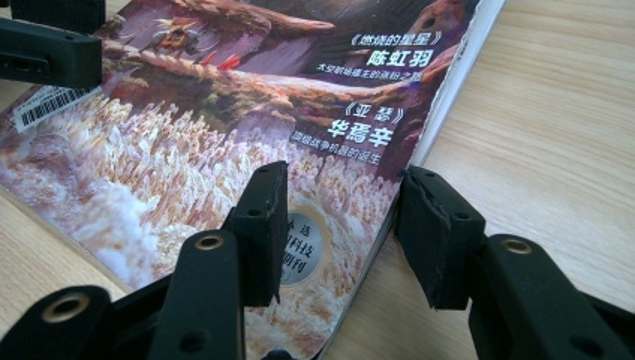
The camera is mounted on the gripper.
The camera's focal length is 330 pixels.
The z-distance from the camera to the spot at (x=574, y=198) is 11 centimeters.
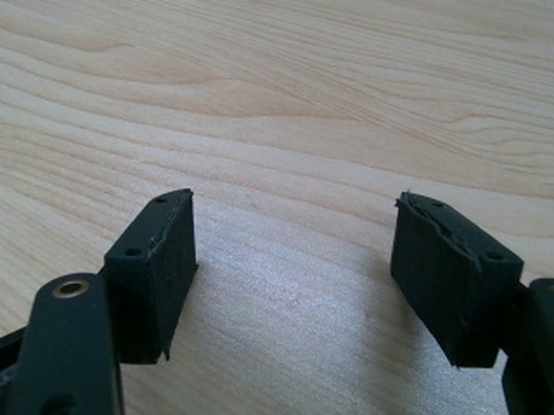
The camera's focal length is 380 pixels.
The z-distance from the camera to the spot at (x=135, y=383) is 9 centimeters.
